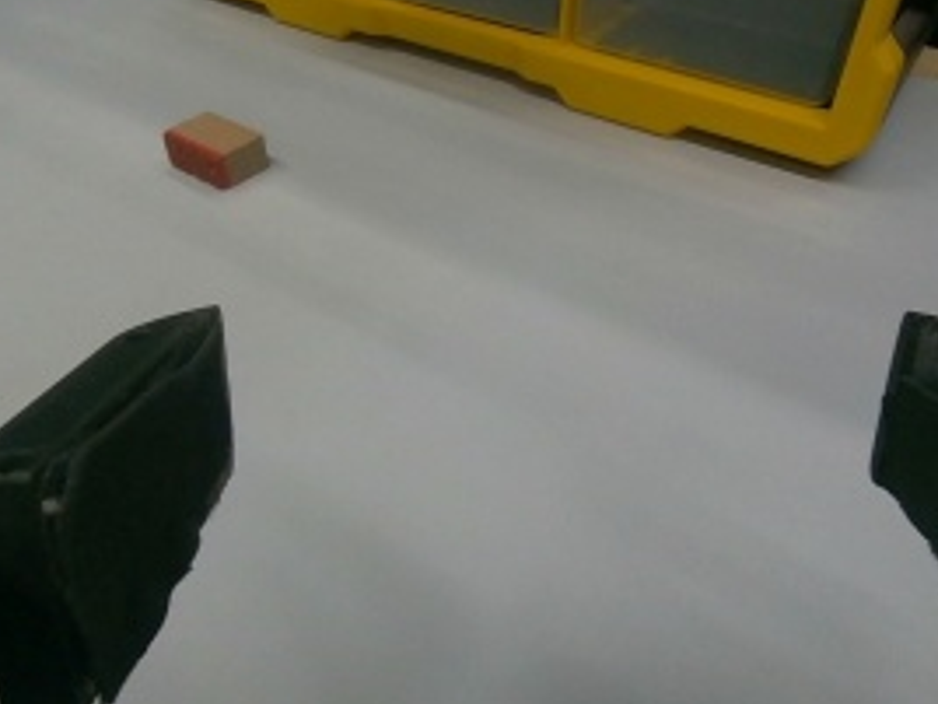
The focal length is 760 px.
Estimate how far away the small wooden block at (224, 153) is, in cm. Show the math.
True size ≈ 3.8 cm
Edges: (173, 128), (258, 170)
Size in the image = √((258 - 173)² + (170 - 128)²) = 95 px
Depth = focal length · true size / size in the image = 760 · 3.8 / 95 = 30.4 cm
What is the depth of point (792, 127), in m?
0.296
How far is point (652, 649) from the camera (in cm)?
16.4
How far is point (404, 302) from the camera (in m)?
0.251
